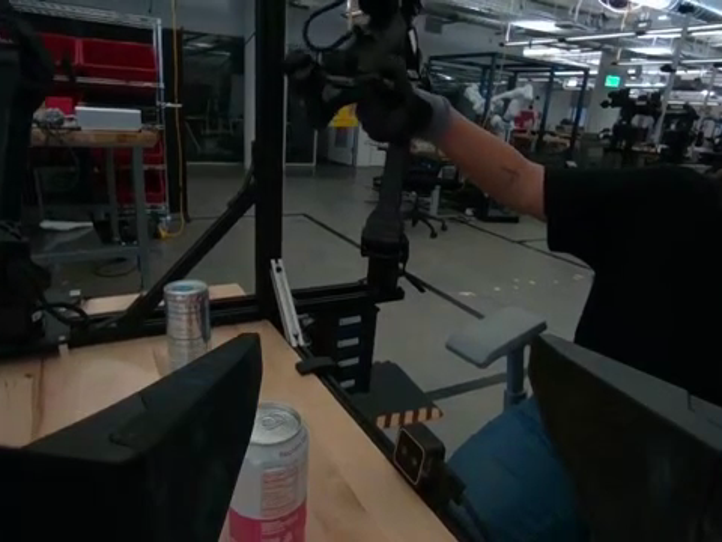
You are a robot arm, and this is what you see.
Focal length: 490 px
true distance the person at pixel <689, 271> to the pink-and-white can at pixel <269, 476>: 0.57 metres
true distance pixel <86, 161> to pixel <436, 26>: 3.78 metres
true distance pixel <248, 267> to pixel <551, 38>: 4.01 metres
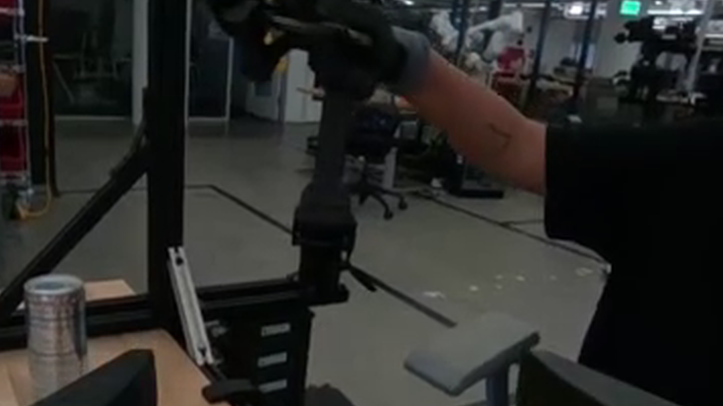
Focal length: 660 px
true distance pixel <175, 193> to pixel <165, 311>: 0.15 metres
true distance pixel <334, 337> to pixel <177, 348>: 2.14 metres
true distance pixel <539, 309> to pixel <325, 321>: 1.14 metres
